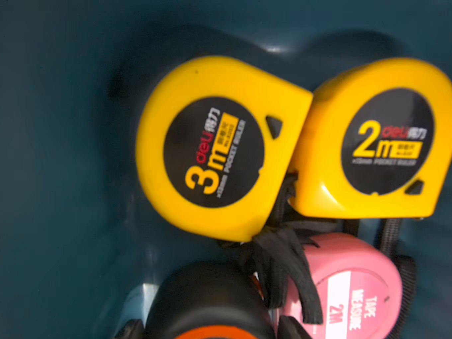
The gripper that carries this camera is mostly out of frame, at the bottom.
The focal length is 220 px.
Prompt: Which side of the fingers is the black-and-orange tape measure near (206, 296) on, and how far over?
Response: Probably 0.2 cm right.

Prompt: Which way should the end effector shift to line up with the pink tape measure near (358, 303), left or right?
Response: I'd say right.

Prompt: How far must the end effector move forward until its tips are level with the pink tape measure near (358, 303)?
Response: About 0.8 cm along the axis.

Prompt: Up or down in my own frame, to aim at the black-and-orange tape measure near (206, 296)?
Response: The answer is up.

Prompt: Along the gripper frame's vertical axis, how far is the pink tape measure near (358, 303) from where the gripper points?
Response: The pink tape measure near (358, 303) is 0.3 cm up.

